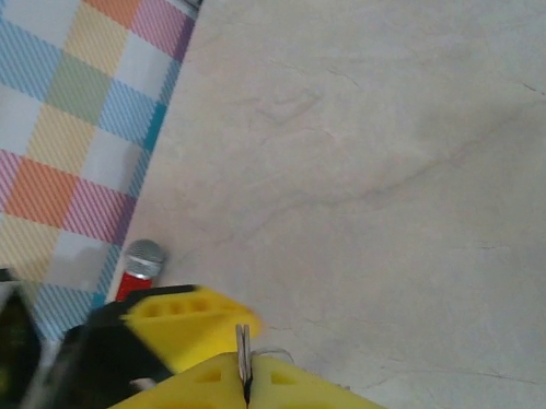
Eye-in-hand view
Question: how far away is the key at (242, 338) from the camera in this shot
[cm]
Answer: 8.8

Question: Calculate the distance from point (200, 96) to the key at (242, 338). [cm]
Answer: 57.0

Question: Is the camera more than 3 cm away from point (181, 389)?
Answer: Yes

Question: distance camera point (245, 208)
[cm]
Answer: 47.3

Question: Could you estimate how far point (488, 353) is from the camera (cm)?
Answer: 27.3

